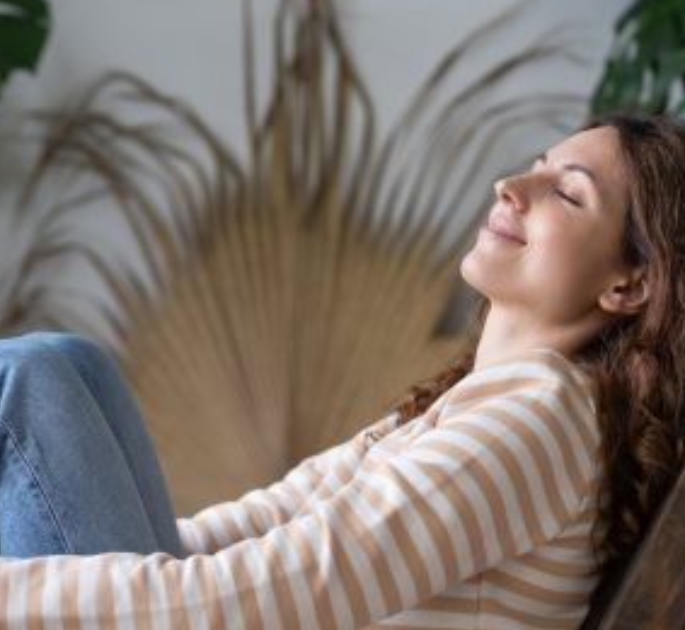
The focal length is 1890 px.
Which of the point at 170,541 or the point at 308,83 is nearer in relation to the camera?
the point at 170,541

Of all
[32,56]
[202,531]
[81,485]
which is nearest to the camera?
[81,485]

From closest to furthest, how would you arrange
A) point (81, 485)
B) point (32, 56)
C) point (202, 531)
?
point (81, 485) < point (202, 531) < point (32, 56)

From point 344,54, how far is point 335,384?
60cm

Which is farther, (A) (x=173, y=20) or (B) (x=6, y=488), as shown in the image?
(A) (x=173, y=20)

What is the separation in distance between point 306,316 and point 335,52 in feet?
1.60

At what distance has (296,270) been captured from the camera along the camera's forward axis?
3379mm

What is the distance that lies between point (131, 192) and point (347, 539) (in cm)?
229

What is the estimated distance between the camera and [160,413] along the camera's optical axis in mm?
3380

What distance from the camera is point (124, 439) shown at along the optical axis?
58.9 inches

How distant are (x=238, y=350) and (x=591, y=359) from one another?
1.91 metres

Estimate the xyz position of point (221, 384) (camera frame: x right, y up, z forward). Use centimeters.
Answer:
(-22, -12, 337)

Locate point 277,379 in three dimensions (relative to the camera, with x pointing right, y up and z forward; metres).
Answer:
(-0.12, -0.11, 3.35)

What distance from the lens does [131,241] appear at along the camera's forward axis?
347 cm

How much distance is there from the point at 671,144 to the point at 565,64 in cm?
200

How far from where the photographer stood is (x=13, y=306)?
3.44 meters

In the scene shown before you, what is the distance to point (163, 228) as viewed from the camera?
344 centimetres

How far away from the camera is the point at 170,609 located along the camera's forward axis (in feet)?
3.97

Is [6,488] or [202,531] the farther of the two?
[202,531]

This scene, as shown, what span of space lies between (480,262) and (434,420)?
0.46ft

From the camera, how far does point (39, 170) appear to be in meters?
3.46

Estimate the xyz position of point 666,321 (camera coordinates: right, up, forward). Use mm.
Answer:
(244, -5, 1429)

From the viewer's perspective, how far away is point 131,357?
3.40 meters
